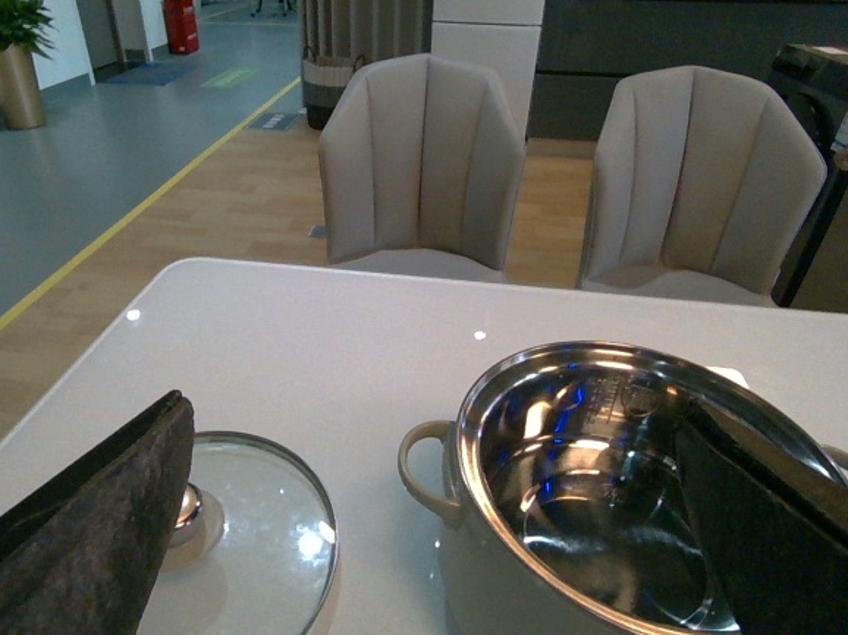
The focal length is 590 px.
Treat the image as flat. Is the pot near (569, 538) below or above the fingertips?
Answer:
Below
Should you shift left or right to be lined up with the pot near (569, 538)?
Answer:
Right
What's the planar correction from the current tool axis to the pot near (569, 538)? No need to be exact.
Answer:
0.14 meters to the right, 0.31 meters down
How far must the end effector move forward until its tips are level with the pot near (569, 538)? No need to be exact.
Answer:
Approximately 0.21 meters
